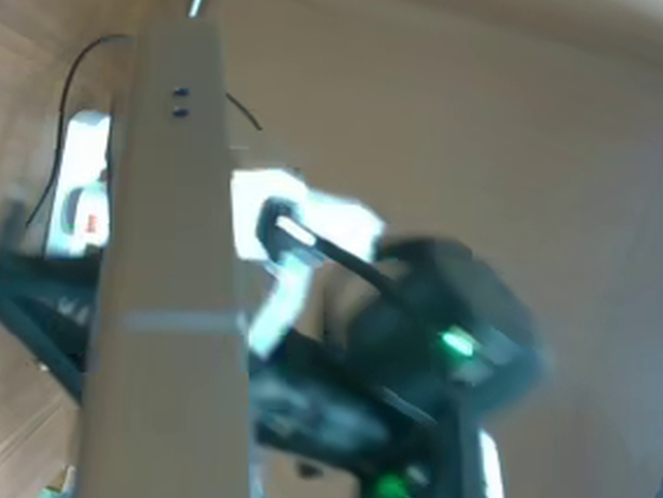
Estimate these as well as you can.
the spot at pixel x=24, y=485 camera range (centimeters): 85
est. distance the spot at pixel x=124, y=294 to the spot at pixel x=208, y=422 (centimeters): 2
the spot at pixel x=124, y=294 vs the spot at pixel x=257, y=52 closest: spot at pixel x=124, y=294
